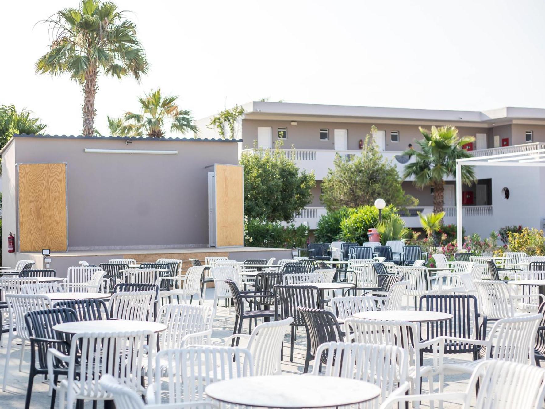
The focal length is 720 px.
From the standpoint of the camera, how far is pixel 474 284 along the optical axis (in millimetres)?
8869

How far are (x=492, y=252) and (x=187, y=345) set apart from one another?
52.7 ft

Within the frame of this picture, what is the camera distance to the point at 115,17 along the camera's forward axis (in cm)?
2290

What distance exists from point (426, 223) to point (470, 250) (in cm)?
673

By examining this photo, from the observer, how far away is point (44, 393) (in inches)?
261

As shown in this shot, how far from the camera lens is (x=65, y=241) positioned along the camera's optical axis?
17.5 m

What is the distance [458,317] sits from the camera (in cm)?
669

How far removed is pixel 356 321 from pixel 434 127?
2571 cm

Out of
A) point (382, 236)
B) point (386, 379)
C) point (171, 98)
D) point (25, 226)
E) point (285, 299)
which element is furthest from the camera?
point (171, 98)

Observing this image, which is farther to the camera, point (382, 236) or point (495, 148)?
point (495, 148)

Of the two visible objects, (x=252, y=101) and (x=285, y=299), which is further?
(x=252, y=101)

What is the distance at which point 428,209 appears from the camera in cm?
3367

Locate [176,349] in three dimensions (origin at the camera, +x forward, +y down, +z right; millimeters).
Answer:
(4088, 828, -548)

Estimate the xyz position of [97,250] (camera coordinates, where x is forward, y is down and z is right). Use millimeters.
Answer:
(18985, 1221, -4657)

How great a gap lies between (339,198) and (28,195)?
1417 centimetres

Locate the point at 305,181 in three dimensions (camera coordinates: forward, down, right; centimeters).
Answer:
(2695, -85, 123)

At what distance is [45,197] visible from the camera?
17.5 meters

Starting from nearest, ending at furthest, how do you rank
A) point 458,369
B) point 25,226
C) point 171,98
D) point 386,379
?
point 386,379, point 458,369, point 25,226, point 171,98

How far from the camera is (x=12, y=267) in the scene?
17.8 m

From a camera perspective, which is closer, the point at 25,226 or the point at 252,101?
the point at 25,226

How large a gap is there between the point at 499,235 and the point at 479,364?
29.1 m

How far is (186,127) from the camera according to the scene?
98.0 feet

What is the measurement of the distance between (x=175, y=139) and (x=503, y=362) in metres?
17.1
